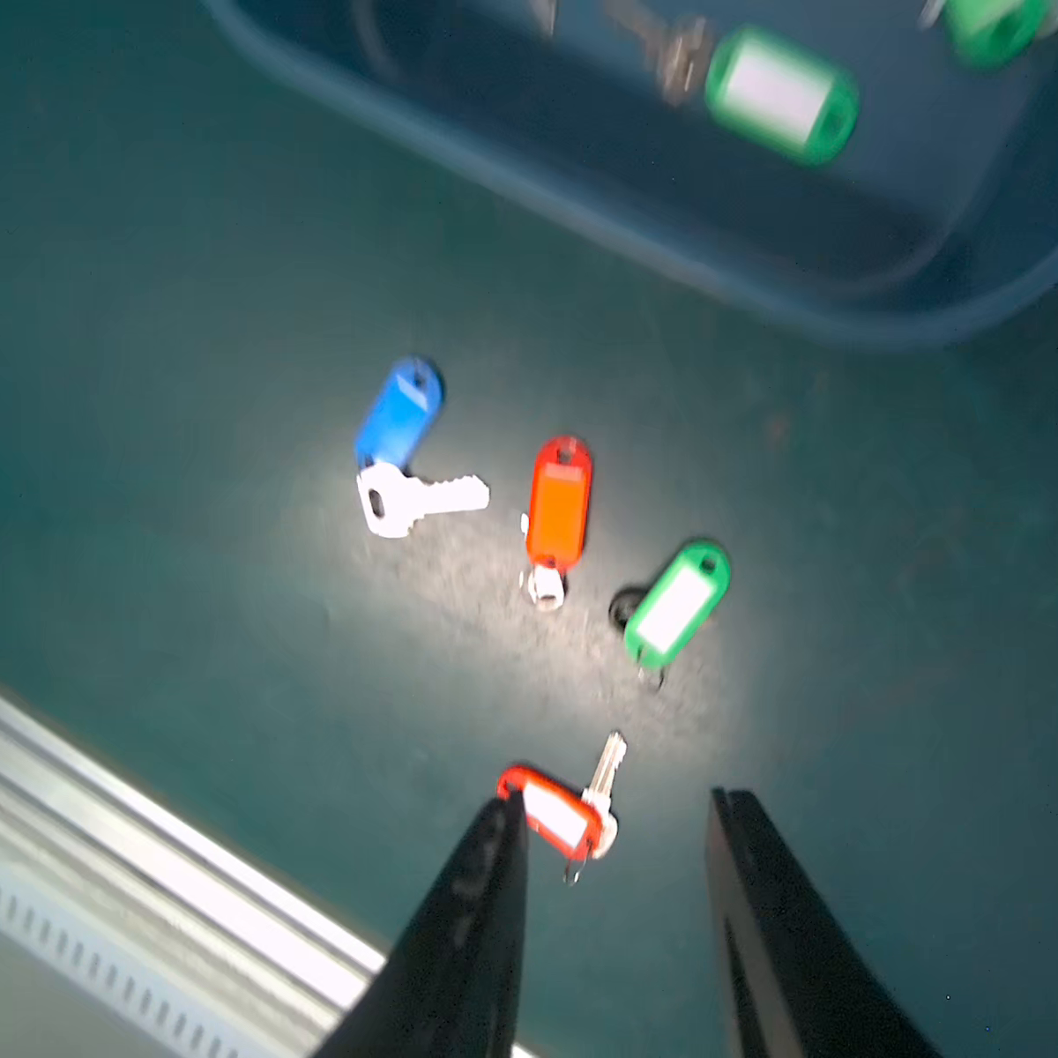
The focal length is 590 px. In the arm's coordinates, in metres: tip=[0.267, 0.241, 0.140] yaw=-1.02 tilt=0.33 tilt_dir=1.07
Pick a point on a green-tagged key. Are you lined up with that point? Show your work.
Green-tagged key: at (684, 597)
Spot straight below the gripper: (676, 593)
Offset right in the image ≈ 0.003 m
Offset up in the image ≈ -0.002 m
Image right, in the arm's axes = (cos(yaw), sin(yaw)) = (cos(-1.02), sin(-1.02)) = (0.523, -0.852)
Image up, in the arm's axes = (-sin(yaw), cos(yaw)) = (0.852, 0.523)
Move = offset right × image right + offset up × image up = 0.003 × (0.523, -0.852) + (-0.002) × (0.852, 0.523) = (0.000, -0.004) m
New position = tip + move = (0.267, 0.241) + (0.000, -0.004) = (0.267, 0.237) m
Length of the move = √(0.000² + (-0.004)²) = 0.004 m
Lined up (within 0.02 m)? 0.004 < 0.02, so yes
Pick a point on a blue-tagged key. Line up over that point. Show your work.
Blue-tagged key: at (407, 406)
Spot straight below the gripper: (676, 593)
Offset right in the image ≈ -0.105 m
Offset up in the image ≈ 0.062 m
Image right, in the arm's axes = (cos(yaw), sin(yaw)) = (cos(-1.02), sin(-1.02)) = (0.523, -0.852)
Image up, in the arm's axes = (-sin(yaw), cos(yaw)) = (0.852, 0.523)
Move = offset right × image right + offset up × image up = -0.105 × (0.523, -0.852) + 0.062 × (0.852, 0.523) = (-0.002, 0.122) m
New position = tip + move = (0.267, 0.241) + (-0.002, 0.122) = (0.265, 0.363) m
Length of the move = √((-0.002)² + 0.122²) = 0.122 m
Lined up already (within 0.02 m)? 0.122 ≥ 0.02, so no
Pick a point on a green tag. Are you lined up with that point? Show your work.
Green tag: at (778, 93)
Spot straight below the gripper: (676, 593)
Offset right in the image ≈ 0.026 m
Offset up in the image ≈ 0.154 m
Image right, in the arm's axes = (cos(yaw), sin(yaw)) = (cos(-1.02), sin(-1.02)) = (0.523, -0.852)
Image up, in the arm's axes = (-sin(yaw), cos(yaw)) = (0.852, 0.523)
Move = offset right × image right + offset up × image up = 0.026 × (0.523, -0.852) + 0.154 × (0.852, 0.523) = (0.145, 0.058) m
New position = tip + move = (0.267, 0.241) + (0.145, 0.058) = (0.412, 0.299) m
Length of the move = √(0.145² + 0.058²) = 0.156 m
Lined up (within 0.02 m)? 0.156 ≥ 0.02, so no
